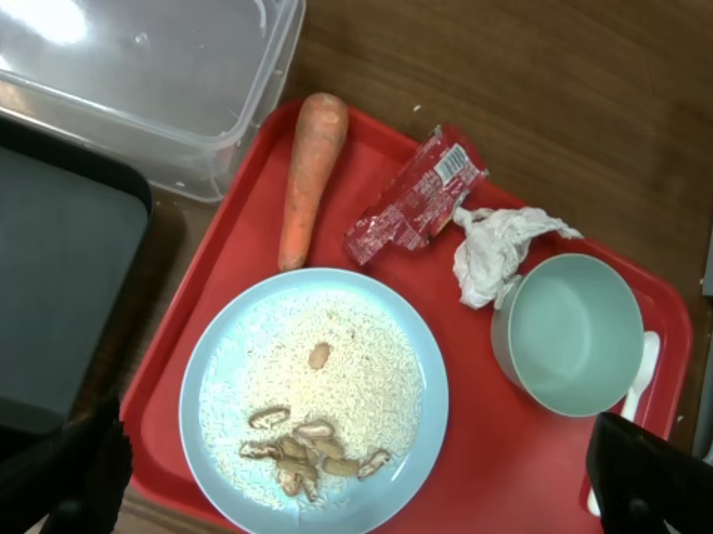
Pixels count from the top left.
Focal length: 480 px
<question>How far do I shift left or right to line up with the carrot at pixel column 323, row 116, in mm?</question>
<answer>left 24</answer>
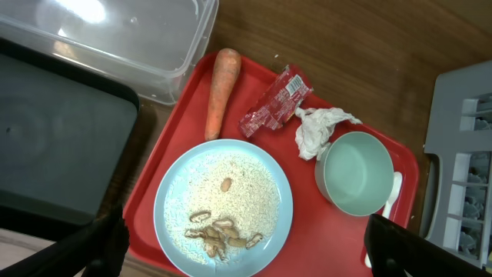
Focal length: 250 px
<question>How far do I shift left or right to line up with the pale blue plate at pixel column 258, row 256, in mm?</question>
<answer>right 17</answer>
